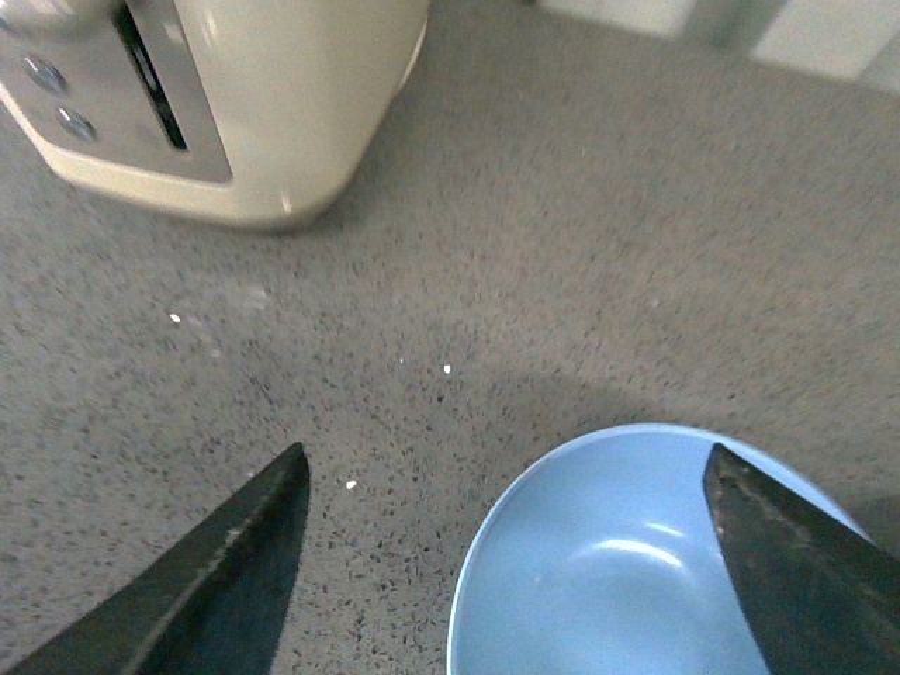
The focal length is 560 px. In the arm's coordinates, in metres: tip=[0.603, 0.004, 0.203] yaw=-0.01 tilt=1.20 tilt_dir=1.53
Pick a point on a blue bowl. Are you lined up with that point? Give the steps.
Blue bowl: pixel (595, 573)
Spot straight below the gripper: (458, 571)
Error right in the picture ≈ 0.055 m
Error up in the picture ≈ 0.015 m
Picture right, in the arm's axes = (cos(yaw), sin(yaw)) = (cos(-0.01), sin(-0.01)) = (1.000, -0.010)
Picture up, in the arm's axes = (-sin(yaw), cos(yaw)) = (0.010, 1.000)
Move = error right × picture right + error up × picture up = 0.055 × (1.000, -0.010) + 0.015 × (0.010, 1.000) = (0.055, 0.014) m
Goal = tip + move = (0.603, 0.004) + (0.055, 0.014) = (0.658, 0.018) m
Length of the move = √(0.055² + 0.014²) = 0.057 m
Lined up (within 0.02 m)? 0.057 ≥ 0.02, so no
